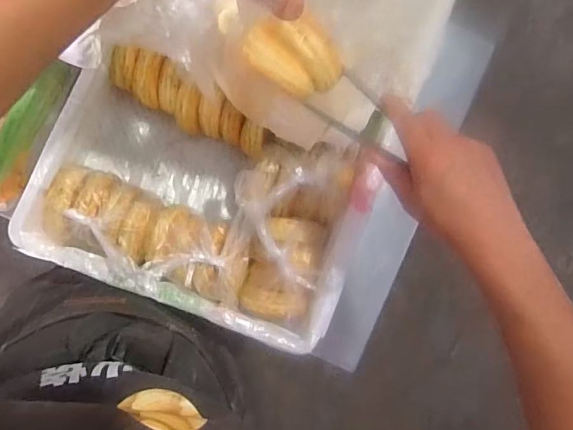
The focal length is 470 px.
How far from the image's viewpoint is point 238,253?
0.635 meters

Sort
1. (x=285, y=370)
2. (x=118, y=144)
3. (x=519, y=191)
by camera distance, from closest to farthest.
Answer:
1. (x=118, y=144)
2. (x=285, y=370)
3. (x=519, y=191)

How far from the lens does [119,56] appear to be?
2.044ft

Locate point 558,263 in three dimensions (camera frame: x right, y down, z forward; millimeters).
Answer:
(1082, 194, 1931)

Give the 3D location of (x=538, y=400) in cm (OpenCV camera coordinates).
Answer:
(21.2, 15.6, 40.6)

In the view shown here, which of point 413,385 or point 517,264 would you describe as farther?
point 413,385

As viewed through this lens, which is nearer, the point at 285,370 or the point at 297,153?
the point at 297,153

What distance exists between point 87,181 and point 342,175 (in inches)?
13.53

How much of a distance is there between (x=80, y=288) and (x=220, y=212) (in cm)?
22.9

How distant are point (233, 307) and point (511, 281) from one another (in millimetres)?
370

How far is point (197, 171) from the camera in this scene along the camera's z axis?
2.391 feet

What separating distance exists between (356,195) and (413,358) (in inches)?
48.07

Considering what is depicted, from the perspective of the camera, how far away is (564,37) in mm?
1792

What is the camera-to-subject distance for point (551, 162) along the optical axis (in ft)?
6.228

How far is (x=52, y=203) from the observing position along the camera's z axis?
23.61 inches

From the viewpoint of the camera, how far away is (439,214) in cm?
42.1

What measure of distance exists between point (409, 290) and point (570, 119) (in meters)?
0.909

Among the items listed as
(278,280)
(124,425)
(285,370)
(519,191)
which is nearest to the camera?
(124,425)

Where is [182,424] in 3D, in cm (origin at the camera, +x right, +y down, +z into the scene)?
(-7.4, 15.0, 33.6)

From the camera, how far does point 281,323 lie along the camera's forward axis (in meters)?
0.644

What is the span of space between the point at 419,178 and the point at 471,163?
4.9 centimetres

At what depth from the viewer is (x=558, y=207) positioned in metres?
1.904

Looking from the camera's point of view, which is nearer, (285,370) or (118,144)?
(118,144)
